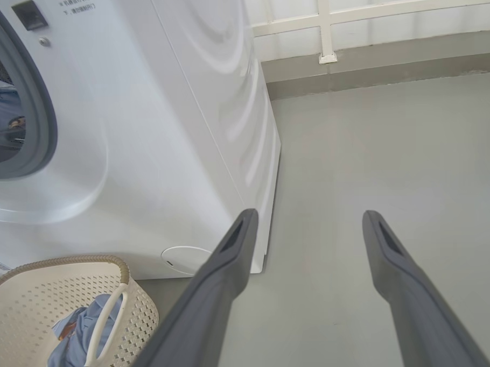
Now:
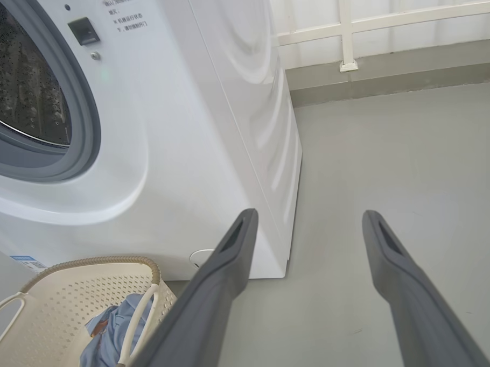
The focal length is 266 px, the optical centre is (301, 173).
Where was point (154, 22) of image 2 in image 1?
[103, 5]
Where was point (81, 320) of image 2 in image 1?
[50, 324]
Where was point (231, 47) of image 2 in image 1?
[196, 34]
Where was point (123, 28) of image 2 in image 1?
[70, 11]
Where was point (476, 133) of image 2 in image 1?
[452, 125]
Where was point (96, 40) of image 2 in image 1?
[44, 24]
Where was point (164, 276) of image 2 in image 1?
[134, 275]
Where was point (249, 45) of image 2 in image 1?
[217, 33]
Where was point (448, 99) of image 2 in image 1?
[425, 92]
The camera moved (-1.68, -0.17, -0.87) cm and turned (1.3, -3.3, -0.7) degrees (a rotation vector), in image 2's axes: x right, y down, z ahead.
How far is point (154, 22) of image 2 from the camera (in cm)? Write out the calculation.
Same point in image 1: (103, 5)
Lens distortion: too large to triangulate
Depth ≈ 21.3 cm
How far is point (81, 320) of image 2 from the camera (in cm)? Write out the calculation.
Same point in image 1: (50, 324)
Lens distortion: too large to triangulate
Depth ≈ 51.1 cm
